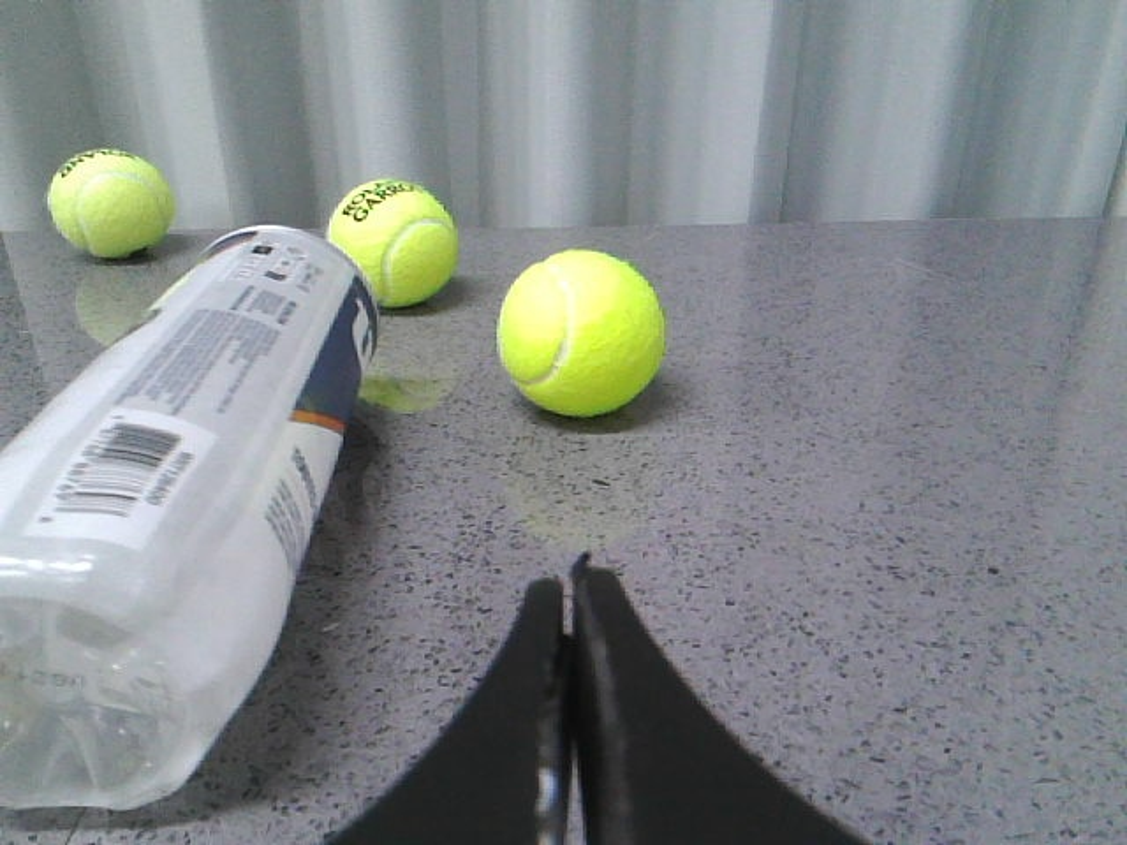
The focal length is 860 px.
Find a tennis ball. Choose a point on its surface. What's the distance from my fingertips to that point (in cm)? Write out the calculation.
Where the fingertips would meet: pixel (580, 640), depth ≈ 11.7 cm
Tennis ball: pixel (581, 324), depth ≈ 31.7 cm
Forward = object depth - fingertip depth = 31.7 - 11.7 = 20.0 cm
Right of the fingertips ≈ 0.6 cm
Down from the fingertips ≈ -6.0 cm
Total distance = √(forward² + right² + down²) = √(20.0² + 0.6² + (-6.0)²) = 20.9 cm
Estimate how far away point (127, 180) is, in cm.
51.7
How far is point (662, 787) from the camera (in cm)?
6.7
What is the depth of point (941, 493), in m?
0.300
